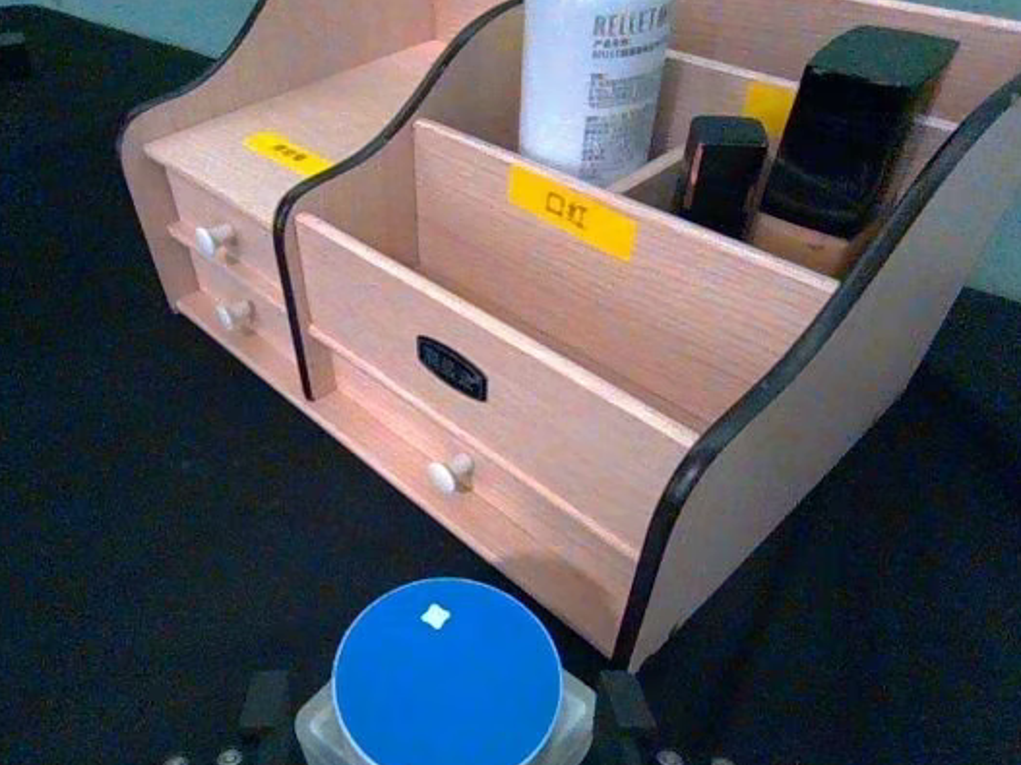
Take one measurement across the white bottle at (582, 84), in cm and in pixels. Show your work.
Physical size ≈ 4.2 cm
Edge pixels: (524, 83), (658, 87)
Size in pixels = sqrt((658 - 524)^2 + (87 - 83)^2) = 134 px
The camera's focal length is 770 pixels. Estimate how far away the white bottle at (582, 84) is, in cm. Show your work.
Depth = focal length * physical size / size in pixels = 770 * 4.2 / 134 = 24.1 cm
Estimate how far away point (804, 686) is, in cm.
22.7
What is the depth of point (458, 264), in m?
0.298
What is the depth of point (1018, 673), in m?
0.226
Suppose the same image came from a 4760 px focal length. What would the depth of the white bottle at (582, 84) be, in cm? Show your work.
Depth = focal length * physical size / size in pixels = 4760 * 4.2 / 134 = 149.2 cm
